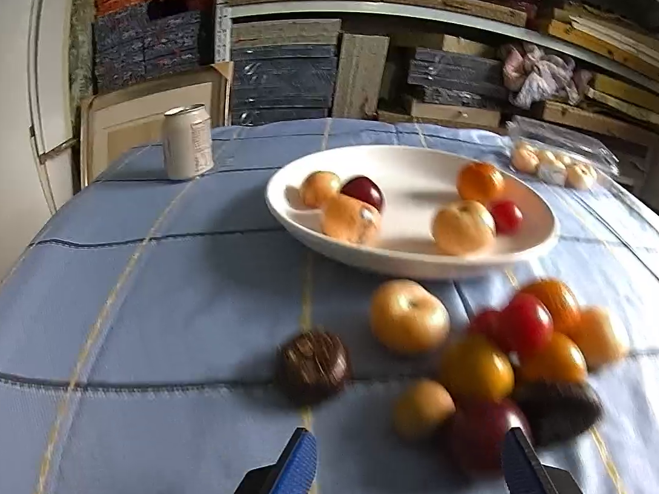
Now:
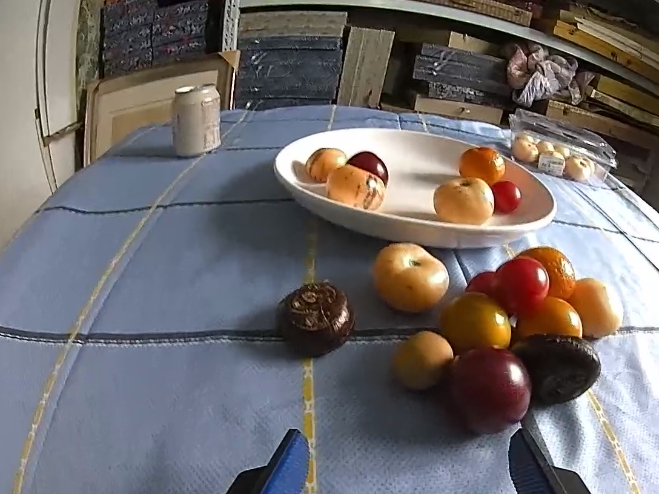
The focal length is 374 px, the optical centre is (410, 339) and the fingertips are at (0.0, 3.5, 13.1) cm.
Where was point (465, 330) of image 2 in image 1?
[466, 379]
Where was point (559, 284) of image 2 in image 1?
[562, 319]
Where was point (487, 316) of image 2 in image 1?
[489, 364]
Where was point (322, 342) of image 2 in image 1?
[319, 393]
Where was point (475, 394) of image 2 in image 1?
[476, 444]
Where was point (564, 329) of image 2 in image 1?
[566, 370]
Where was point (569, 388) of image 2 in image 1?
[571, 432]
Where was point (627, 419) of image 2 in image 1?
[630, 455]
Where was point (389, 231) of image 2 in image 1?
[385, 266]
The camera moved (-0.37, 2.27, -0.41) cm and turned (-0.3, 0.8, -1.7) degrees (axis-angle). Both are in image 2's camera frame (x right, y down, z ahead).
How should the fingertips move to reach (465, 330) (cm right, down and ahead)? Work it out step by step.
Match in image 1: (466, 379)
Lens distortion: small
Corrected for the turn = (466, 379) rotated by (0.3, -0.8, 1.7) degrees = (459, 379)
Parallax in y = 379 - 330 = 49 px
Pixels from centre = 379 - 339 = 40 px
Depth = (focal length · move down - pixels from centre · move ahead) / parallax = (374 · 2.27 - 40 · (-0.41)) / 49 = (848.98 - (-16.4)) / 49 = 865.38 / 49 = 17.7 cm
Right of the camera = (x - centre x) · depth / focal length = (465 - 410) · 17.7 / 374 = 2.6 cm
Down from the camera = (y - centre y) · depth / focal length = (330 - 339) · 17.7 / 374 = -0.4 cm
Offset = (right, down, depth) - fingertips = (2.6, -0.4, 17.7) - (0.0, 3.5, 13.1) = (2.6, -3.9, 4.6) cm
Is that point where the fingertips would close? no
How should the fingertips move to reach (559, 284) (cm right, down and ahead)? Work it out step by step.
Match in image 1: (562, 319)
Lens distortion: small
Corrected for the turn = (562, 319) rotated by (0.3, -0.8, 1.7) degrees = (557, 322)
Parallax in y = 322 - 284 = 38 px
Pixels from centre = 322 - 339 = -17 px
Depth = (focal length · move down - pixels from centre · move ahead) / parallax = (374 · 2.27 - (-17) · (-0.41)) / 38 = (848.98 - 6.97) / 38 = 842.01 / 38 = 22.2 cm
Right of the camera ≈ 9.5 cm
Down from the camera ≈ -3.5 cm
Offset = (right, down, depth) - fingertips = (9.5, -3.5, 22.2) - (0.0, 3.5, 13.1) = (9.5, -7.0, 9.1) cm
Is that point where the fingertips would close? no
